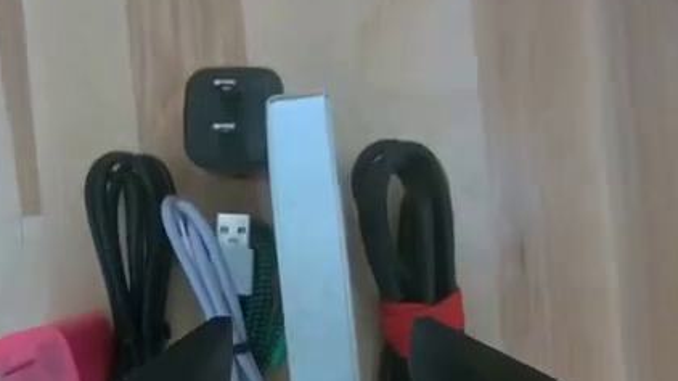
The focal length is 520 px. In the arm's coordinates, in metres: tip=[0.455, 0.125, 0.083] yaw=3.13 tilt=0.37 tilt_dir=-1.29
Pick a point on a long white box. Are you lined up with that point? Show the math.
Long white box: pixel (323, 340)
Spot straight below the gripper: (324, 326)
Gap right in the image ≈ 0.000 m
Gap up in the image ≈ -0.003 m
Image right, in the arm's axes = (cos(yaw), sin(yaw)) = (cos(3.13), sin(3.13)) = (-1.000, 0.012)
Image up, in the arm's axes = (-sin(yaw), cos(yaw)) = (-0.012, -1.000)
Move = gap right * image right + gap up * image up = 0.000 * (-1.000, 0.012) + (-0.003) * (-0.012, -1.000) = (0.000, 0.003) m
New position = tip + move = (0.455, 0.125) + (0.000, 0.003) = (0.455, 0.128) m
Length of the move = sqrt(0.000^2 + 0.003^2) = 0.003 m
Lined up (within 0.02 m)? 0.003 < 0.02, so yes
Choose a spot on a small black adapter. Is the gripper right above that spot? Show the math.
Small black adapter: pixel (233, 118)
Spot straight below the gripper: (324, 326)
Gap right in the image ≈ -0.030 m
Gap up in the image ≈ 0.059 m
Image right, in the arm's axes = (cos(yaw), sin(yaw)) = (cos(3.13), sin(3.13)) = (-1.000, 0.012)
Image up, in the arm's axes = (-sin(yaw), cos(yaw)) = (-0.012, -1.000)
Move = gap right * image right + gap up * image up = -0.030 * (-1.000, 0.012) + 0.059 * (-0.012, -1.000) = (0.029, -0.059) m
New position = tip + move = (0.455, 0.125) + (0.029, -0.059) = (0.484, 0.066) m
Length of the move = sqrt(0.029^2 + (-0.059)^2) = 0.066 m
Lined up (within 0.02 m)? 0.066 >= 0.02, so no
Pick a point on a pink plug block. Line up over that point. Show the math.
Pink plug block: pixel (45, 375)
Spot straight below the gripper: (324, 326)
Gap right in the image ≈ -0.094 m
Gap up in the image ≈ -0.026 m
Image right, in the arm's axes = (cos(yaw), sin(yaw)) = (cos(3.13), sin(3.13)) = (-1.000, 0.012)
Image up, in the arm's axes = (-sin(yaw), cos(yaw)) = (-0.012, -1.000)
Move = gap right * image right + gap up * image up = -0.094 * (-1.000, 0.012) + (-0.026) * (-0.012, -1.000) = (0.094, 0.025) m
New position = tip + move = (0.455, 0.125) + (0.094, 0.025) = (0.549, 0.150) m
Length of the move = sqrt(0.094^2 + 0.025^2) = 0.097 m
Lined up already (within 0.02 m)? 0.097 >= 0.02, so no
